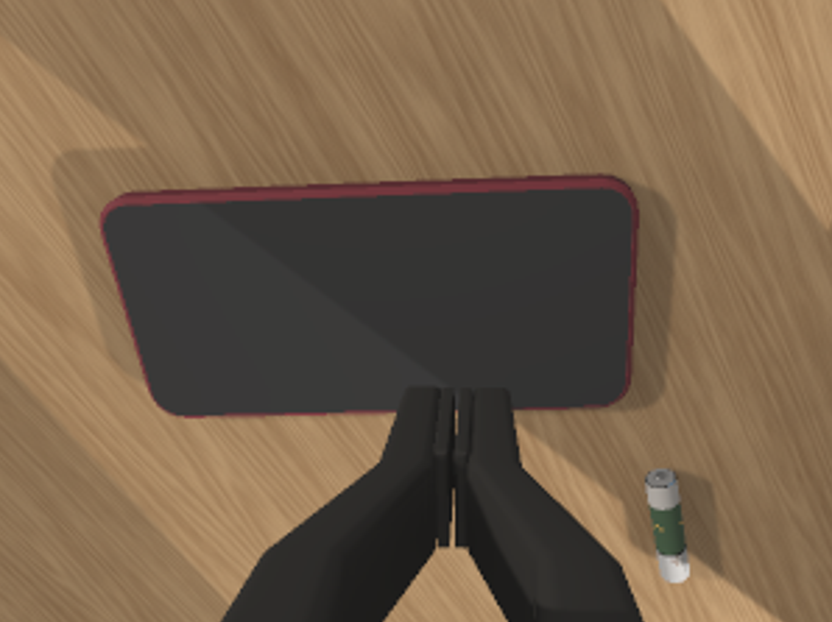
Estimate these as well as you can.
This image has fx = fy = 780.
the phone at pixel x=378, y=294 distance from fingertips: 9 centimetres
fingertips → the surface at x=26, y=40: 16 centimetres
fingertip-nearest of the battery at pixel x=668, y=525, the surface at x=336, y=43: the surface at x=336, y=43
